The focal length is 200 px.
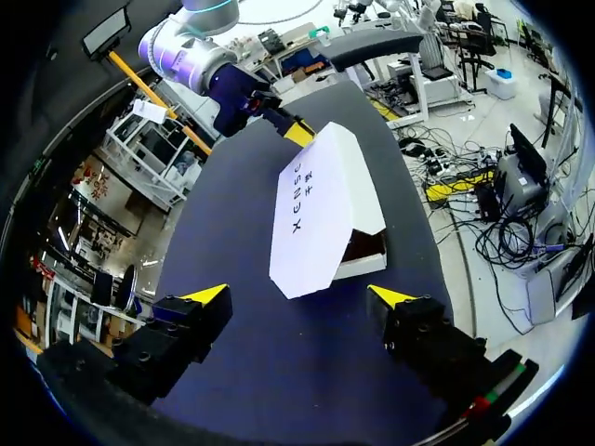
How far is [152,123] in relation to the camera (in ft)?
8.351

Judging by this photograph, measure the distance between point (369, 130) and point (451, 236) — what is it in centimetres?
75.8

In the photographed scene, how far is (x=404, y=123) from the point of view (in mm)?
1335

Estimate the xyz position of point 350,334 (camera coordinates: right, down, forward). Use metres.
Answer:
(0.059, 0.134, 0.190)

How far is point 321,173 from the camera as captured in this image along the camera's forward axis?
0.236 m

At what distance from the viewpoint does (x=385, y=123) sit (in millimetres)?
346

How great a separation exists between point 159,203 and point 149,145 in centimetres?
104.8

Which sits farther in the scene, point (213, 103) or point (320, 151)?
point (213, 103)

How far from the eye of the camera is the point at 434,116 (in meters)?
1.228

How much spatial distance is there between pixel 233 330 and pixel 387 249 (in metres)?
0.259

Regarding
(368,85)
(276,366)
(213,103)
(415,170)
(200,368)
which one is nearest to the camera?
(276,366)

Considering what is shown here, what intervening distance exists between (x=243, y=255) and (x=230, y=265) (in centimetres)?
3.5

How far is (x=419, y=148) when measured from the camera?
116.1 centimetres

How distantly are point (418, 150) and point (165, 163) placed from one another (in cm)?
331.2

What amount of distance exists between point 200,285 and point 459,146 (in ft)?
5.436

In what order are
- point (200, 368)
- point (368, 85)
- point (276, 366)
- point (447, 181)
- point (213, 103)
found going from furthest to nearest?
point (213, 103) → point (368, 85) → point (447, 181) → point (200, 368) → point (276, 366)

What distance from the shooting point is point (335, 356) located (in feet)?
0.602

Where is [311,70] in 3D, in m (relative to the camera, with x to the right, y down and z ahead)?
(0.266, -3.079, 3.236)

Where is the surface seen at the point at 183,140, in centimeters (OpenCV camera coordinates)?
(-212.6, -142.6, 296.7)

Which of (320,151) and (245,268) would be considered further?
(245,268)

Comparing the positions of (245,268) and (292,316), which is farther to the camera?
(245,268)

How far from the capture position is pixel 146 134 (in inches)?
88.16

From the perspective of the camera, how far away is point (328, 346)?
19.4 centimetres
